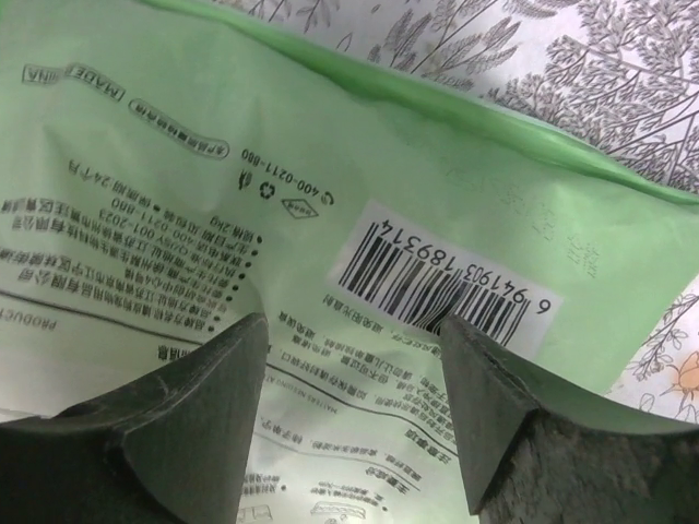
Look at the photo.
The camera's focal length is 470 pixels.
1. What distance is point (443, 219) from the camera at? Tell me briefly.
About 151 mm from the camera.
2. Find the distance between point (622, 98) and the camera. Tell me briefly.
Around 165 mm.
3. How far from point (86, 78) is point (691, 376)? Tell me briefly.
Looks like 249 mm.
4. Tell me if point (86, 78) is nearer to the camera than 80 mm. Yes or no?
No
